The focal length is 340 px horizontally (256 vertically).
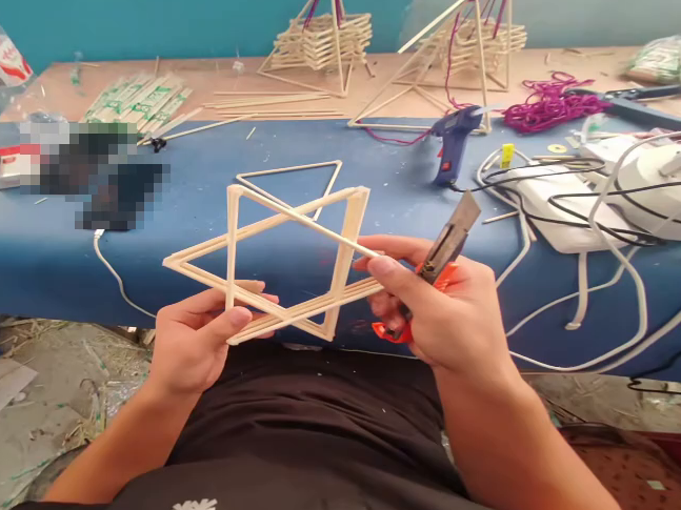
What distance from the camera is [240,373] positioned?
46.9 cm

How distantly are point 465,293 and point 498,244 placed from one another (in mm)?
225

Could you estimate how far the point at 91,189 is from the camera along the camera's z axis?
0.398 metres

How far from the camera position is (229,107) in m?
0.576

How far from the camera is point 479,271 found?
0.255m

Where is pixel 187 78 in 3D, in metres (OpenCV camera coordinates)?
(-0.283, -0.423, 0.625)

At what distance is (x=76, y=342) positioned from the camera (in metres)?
1.009

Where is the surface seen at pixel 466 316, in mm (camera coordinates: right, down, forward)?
(72, 52, 228)

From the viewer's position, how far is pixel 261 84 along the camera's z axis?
0.634 meters

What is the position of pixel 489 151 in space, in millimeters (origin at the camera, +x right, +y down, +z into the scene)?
(189, -179, 562)

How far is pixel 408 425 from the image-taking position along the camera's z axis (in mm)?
432

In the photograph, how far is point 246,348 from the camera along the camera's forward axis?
56.7 cm

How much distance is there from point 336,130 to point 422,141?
0.124 meters

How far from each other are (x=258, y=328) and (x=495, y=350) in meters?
0.157

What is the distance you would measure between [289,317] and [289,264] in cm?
15.6

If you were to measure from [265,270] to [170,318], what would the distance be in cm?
15.8

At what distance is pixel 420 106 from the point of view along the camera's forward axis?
64.3 cm
